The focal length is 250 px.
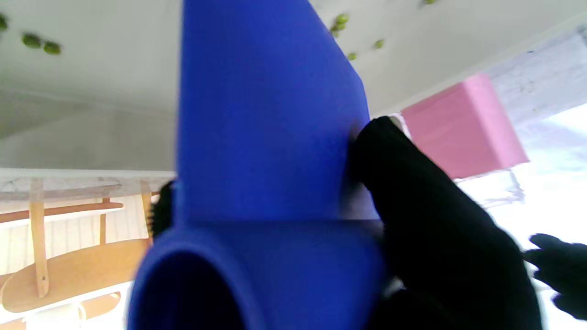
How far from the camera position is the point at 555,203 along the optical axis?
123.7 centimetres

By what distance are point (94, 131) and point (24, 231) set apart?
0.255 m

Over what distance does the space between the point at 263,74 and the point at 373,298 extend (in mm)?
63

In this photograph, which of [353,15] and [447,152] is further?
[447,152]

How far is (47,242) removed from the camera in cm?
29.8

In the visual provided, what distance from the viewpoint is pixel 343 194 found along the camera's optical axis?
8.6 cm

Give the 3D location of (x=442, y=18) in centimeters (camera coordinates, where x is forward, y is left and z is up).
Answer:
(15.3, -9.5, 9.2)

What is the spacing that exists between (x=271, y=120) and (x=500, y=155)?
0.636 feet

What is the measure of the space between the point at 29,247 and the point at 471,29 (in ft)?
1.538

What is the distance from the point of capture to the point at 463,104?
19.0cm

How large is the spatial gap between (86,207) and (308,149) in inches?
15.18

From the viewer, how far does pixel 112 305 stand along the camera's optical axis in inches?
11.46

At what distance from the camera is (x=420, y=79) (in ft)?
0.550

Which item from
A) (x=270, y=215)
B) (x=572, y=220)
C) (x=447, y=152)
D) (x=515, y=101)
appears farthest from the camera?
(x=572, y=220)

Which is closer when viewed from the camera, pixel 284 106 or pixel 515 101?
pixel 284 106

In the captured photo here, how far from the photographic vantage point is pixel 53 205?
0.316 meters

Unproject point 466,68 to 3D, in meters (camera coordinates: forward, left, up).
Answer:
(0.152, -0.110, 0.060)

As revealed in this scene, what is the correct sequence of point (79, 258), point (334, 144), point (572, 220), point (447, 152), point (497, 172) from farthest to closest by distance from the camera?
1. point (572, 220)
2. point (79, 258)
3. point (447, 152)
4. point (497, 172)
5. point (334, 144)

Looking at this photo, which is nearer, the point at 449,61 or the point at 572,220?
the point at 449,61

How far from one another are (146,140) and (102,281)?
0.753ft

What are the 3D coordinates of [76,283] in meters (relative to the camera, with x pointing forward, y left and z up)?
(0.285, 0.243, -0.135)

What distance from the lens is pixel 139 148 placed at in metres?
0.177

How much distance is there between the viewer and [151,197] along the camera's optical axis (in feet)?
1.274
